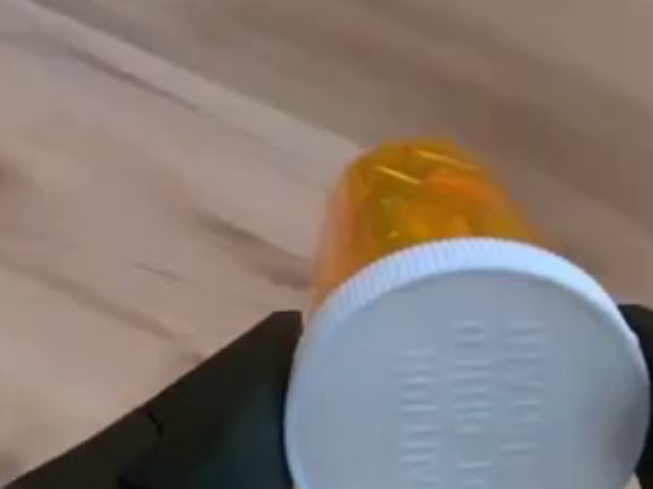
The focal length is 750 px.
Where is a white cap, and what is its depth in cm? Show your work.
Location: (464, 420)
Edge pixels: (287, 407), (649, 407)
Span in pixels = 649 - 287 = 362 px
True span ≈ 4.3 cm
Depth = focal length * true span / span in pixels = 750 * 4.3 / 362 = 8.9 cm
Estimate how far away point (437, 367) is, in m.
0.087
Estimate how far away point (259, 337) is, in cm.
9.2
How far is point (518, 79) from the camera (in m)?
0.257
